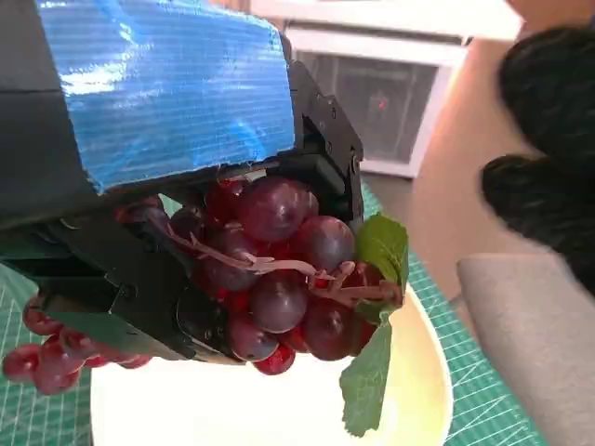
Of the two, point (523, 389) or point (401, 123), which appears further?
point (401, 123)

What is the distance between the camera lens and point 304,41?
118.6 cm

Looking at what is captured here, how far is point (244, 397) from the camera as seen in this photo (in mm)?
275

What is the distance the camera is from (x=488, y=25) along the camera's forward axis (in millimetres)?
988

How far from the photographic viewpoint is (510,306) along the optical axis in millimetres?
737

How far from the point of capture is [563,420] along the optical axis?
0.58 m

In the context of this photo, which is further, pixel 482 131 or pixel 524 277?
pixel 482 131

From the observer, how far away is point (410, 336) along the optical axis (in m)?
0.28

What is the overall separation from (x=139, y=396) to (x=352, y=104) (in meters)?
1.46

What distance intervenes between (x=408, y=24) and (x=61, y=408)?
116.1 cm

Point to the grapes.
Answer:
(278, 269)

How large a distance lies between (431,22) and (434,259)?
0.82 metres

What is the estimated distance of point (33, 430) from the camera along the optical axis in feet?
0.82

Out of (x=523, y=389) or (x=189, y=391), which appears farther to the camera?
(x=523, y=389)

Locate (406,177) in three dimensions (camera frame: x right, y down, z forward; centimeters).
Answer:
(54.1, -23.7, 178.3)

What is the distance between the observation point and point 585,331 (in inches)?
27.59

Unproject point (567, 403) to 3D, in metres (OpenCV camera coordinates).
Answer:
(0.448, 0.295, 0.596)

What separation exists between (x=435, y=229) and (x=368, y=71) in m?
0.70
